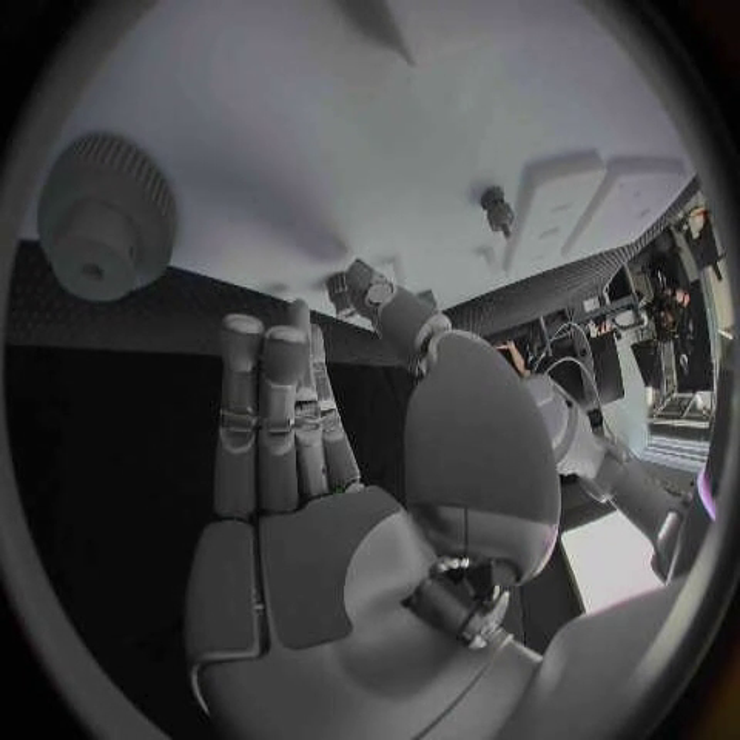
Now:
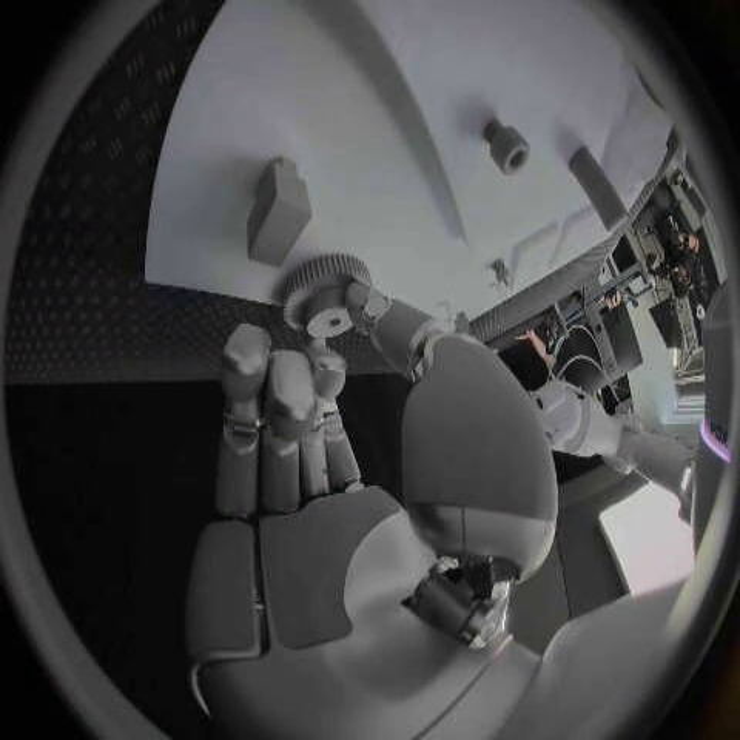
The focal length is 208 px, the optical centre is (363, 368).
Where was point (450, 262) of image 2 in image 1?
[384, 146]
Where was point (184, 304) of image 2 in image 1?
moved
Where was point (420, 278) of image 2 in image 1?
[311, 175]
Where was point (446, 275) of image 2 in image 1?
[380, 184]
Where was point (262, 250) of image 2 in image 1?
moved
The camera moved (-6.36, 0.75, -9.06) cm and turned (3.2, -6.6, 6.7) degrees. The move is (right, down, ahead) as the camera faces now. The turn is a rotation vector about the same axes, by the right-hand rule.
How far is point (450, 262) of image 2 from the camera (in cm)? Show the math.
Match in image 1: (384, 146)
Lens distortion: too large to triangulate
Estimated depth ≈ 15.1 cm
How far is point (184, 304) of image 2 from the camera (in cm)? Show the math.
Match in image 1: it moved, so can't triangulate
Estimated depth ≈ 9.3 cm
